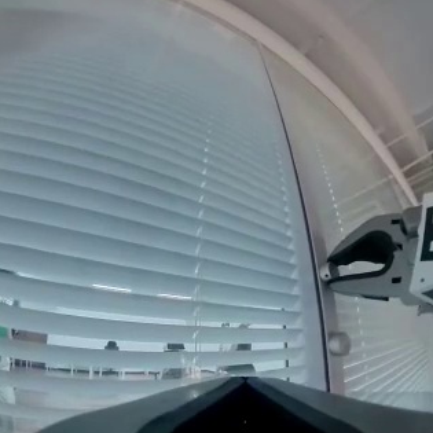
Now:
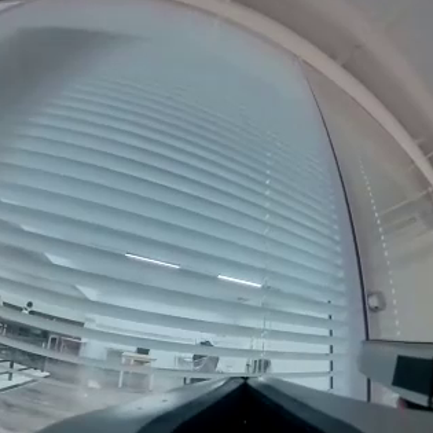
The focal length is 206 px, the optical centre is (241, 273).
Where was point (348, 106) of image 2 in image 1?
[305, 90]
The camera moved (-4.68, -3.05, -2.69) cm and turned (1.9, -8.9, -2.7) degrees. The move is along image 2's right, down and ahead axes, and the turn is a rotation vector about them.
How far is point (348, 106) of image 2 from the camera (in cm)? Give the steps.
Same point in image 1: (305, 90)
Lens distortion: too large to triangulate
Depth by eye ≈ 78.9 cm
